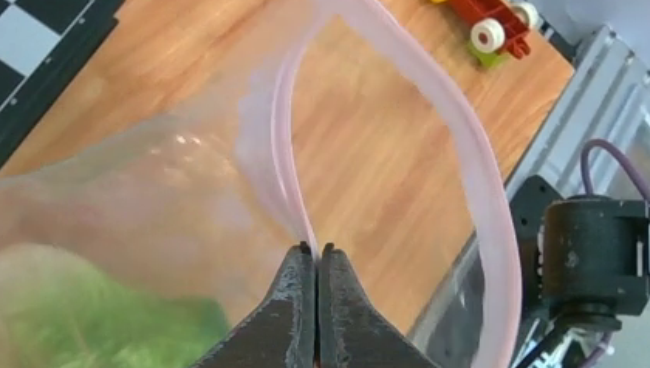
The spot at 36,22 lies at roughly 42.3 cm from the camera.
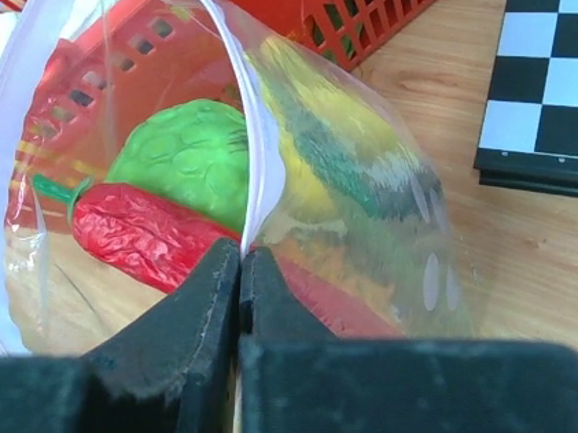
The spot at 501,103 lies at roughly 41.3 cm from the camera.
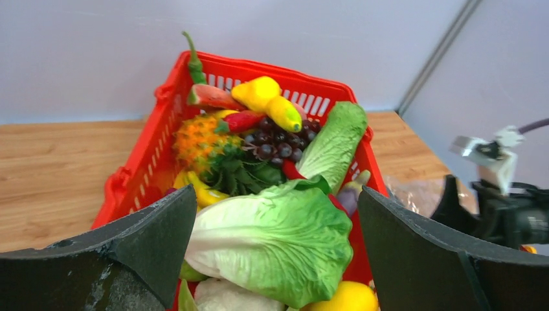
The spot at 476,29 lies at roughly 80.3 cm from the camera.
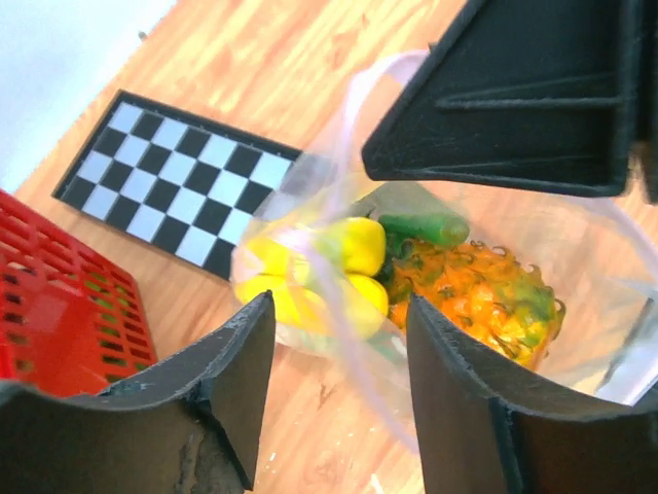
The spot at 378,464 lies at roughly 40.4 cm from the camera.
